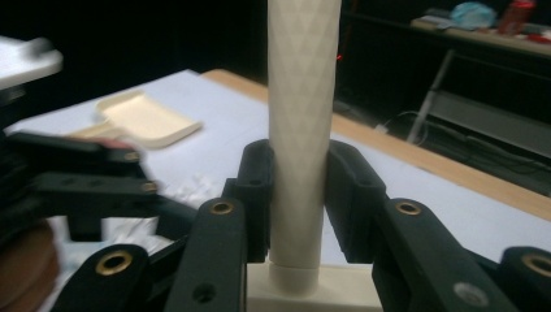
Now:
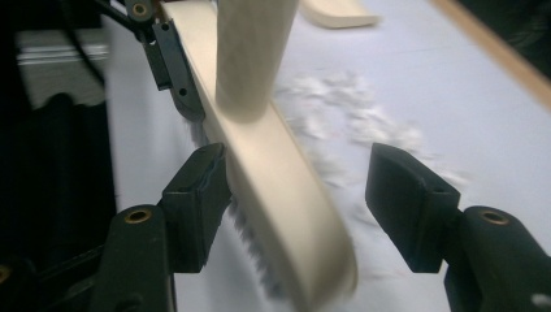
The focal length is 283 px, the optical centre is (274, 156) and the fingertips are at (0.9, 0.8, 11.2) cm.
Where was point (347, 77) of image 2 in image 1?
[194, 183]
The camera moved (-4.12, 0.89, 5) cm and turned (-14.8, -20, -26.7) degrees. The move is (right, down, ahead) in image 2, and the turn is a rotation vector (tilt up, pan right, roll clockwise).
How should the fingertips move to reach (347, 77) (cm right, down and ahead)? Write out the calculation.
Same point in image 1: (194, 183)
Lens distortion: small
With the camera's turn undone = (194, 183) rotated by (14.8, 20, 26.7) degrees = (305, 96)
Shift in x = 305 - 347 = -42 px
Pixels from centre = 305 - 274 = 31 px
Depth = (focal length * move right - pixels from centre * move ahead) / shift = (283 * (-4.12) - 31 * 5) / (-42) = (-1165.96 - 155) / (-42) = -1320.96 / (-42) = 31.5 cm
Right of the camera: about 8.2 cm
Down from the camera: about -8.9 cm
From the fingertips = (right, down, depth) - fingertips = (8.2, -8.9, 31.5) - (0.9, 0.8, 11.2) = (7.3, -9.7, 20.3) cm
If I closed now, would that point be between the fingertips? no
